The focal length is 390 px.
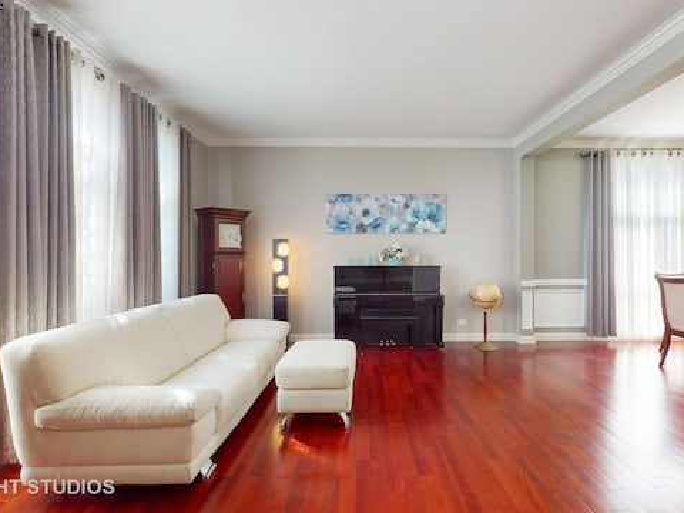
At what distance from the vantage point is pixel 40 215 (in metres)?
2.44

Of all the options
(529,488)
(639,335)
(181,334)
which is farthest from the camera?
(639,335)

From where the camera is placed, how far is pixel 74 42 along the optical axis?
2.91 m

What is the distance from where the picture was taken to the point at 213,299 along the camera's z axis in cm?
392

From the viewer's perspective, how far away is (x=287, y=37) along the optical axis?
283 centimetres

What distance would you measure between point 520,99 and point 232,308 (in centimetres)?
400

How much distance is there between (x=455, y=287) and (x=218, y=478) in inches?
158

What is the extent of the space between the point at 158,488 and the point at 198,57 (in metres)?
3.02

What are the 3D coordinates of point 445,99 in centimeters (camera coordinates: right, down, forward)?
(106, -160, 389)

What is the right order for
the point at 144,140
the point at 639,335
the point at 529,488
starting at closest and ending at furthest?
the point at 529,488 → the point at 144,140 → the point at 639,335

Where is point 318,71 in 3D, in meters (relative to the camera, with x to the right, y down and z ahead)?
(-0.19, -1.58, 3.35)

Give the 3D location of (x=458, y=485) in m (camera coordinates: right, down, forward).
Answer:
(0.62, 1.22, 2.03)

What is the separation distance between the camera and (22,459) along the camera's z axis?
2.02m

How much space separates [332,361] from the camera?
2.84 metres

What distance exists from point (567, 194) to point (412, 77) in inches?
131

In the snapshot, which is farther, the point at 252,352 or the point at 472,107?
the point at 472,107

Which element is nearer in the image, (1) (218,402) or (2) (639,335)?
(1) (218,402)

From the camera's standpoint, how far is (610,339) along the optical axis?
517 centimetres

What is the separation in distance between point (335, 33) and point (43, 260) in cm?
238

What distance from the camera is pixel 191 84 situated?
3736 millimetres

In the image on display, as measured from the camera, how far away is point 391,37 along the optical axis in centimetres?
278

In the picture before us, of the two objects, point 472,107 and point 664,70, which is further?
point 472,107

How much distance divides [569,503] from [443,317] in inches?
140
